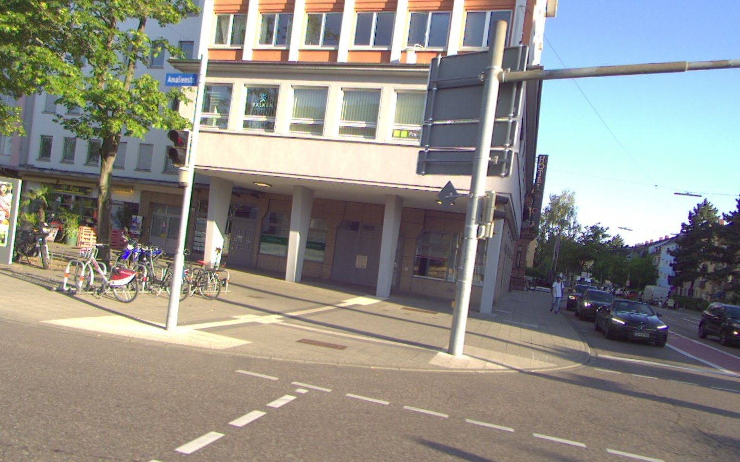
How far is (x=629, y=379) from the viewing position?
990 centimetres

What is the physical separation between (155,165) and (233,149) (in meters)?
11.9

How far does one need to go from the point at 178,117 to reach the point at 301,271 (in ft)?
27.0

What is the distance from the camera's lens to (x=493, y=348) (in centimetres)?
1123

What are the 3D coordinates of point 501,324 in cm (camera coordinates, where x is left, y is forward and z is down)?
(-427, 1634, 293)

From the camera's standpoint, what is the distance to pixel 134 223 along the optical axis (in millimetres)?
29118

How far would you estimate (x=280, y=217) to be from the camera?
2890 cm

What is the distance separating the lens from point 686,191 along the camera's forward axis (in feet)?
111

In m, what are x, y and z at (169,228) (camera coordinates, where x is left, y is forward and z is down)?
(11.69, 29.44, -0.12)

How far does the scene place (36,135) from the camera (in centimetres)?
3245

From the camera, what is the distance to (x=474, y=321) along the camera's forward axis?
16.2 meters

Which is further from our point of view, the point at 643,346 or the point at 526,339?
the point at 643,346

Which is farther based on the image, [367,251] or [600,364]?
[367,251]

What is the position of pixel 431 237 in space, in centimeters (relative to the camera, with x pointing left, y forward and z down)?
(-303, 2497, 30)

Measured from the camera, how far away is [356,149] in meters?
18.5

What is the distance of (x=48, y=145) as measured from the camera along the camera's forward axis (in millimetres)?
34024

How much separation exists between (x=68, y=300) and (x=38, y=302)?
699 millimetres

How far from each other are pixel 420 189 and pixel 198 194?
15689 mm

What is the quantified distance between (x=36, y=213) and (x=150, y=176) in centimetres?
976

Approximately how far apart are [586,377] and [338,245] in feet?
56.1

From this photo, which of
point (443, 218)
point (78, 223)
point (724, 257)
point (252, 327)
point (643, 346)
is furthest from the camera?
point (724, 257)

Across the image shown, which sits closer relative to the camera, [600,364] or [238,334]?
[238,334]

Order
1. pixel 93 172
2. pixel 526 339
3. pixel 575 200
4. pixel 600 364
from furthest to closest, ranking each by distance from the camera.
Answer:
pixel 575 200
pixel 93 172
pixel 526 339
pixel 600 364
